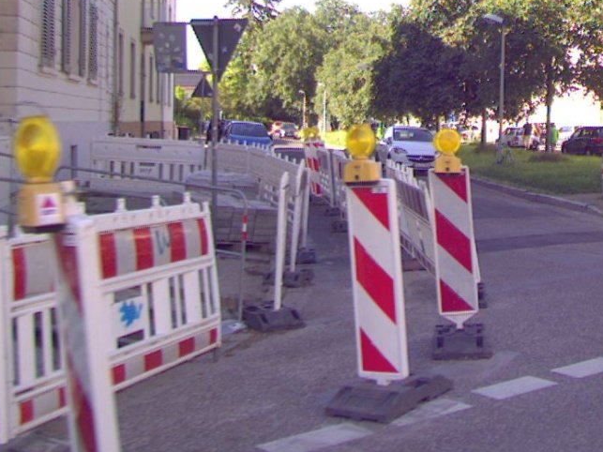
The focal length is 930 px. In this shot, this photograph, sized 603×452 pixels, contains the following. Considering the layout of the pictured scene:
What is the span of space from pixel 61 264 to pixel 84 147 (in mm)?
14814

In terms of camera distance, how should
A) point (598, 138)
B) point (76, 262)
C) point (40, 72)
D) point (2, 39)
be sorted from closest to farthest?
point (76, 262)
point (2, 39)
point (40, 72)
point (598, 138)

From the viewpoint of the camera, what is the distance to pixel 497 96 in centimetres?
3798

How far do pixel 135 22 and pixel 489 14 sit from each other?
12.5 metres

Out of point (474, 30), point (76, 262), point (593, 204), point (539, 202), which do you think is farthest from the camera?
point (474, 30)

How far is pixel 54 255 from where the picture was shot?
16.8 ft

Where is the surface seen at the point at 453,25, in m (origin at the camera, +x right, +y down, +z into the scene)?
(6.39, -8.10, 38.25)

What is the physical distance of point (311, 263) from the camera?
1101cm

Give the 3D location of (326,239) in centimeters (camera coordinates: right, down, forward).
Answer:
(39, 17, 1324)

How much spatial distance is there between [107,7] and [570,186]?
12.9m

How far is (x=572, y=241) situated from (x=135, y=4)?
2339cm

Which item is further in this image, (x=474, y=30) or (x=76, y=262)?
(x=474, y=30)

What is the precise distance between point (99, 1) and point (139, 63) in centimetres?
1239

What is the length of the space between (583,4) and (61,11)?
18152 mm

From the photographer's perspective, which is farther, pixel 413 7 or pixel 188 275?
pixel 413 7

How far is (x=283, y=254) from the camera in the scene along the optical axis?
8295 mm

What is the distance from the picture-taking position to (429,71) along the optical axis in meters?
38.2

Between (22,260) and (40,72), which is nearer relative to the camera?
(22,260)

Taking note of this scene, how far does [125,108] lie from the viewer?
29720mm

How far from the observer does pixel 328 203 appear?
1696cm

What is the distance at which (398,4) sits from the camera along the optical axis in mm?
49028

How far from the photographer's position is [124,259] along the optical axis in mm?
5725

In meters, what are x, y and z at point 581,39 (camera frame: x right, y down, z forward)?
(9.37, -5.95, 29.74)
